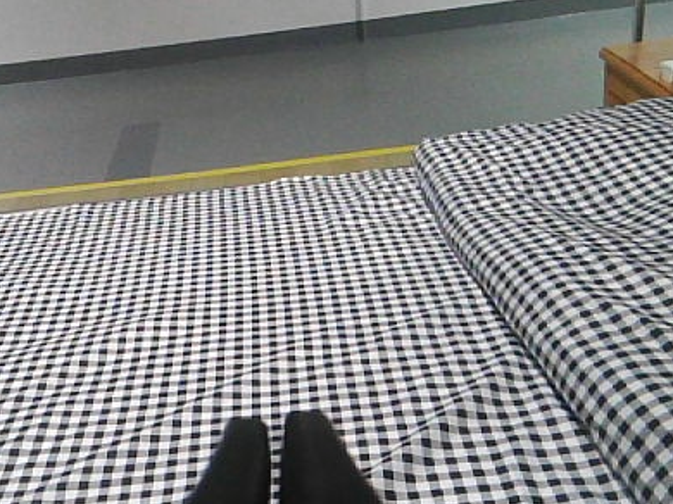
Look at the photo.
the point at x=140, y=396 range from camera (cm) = 93
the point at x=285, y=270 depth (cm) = 119
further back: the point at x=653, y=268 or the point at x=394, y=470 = point at x=653, y=268
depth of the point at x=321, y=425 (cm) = 11
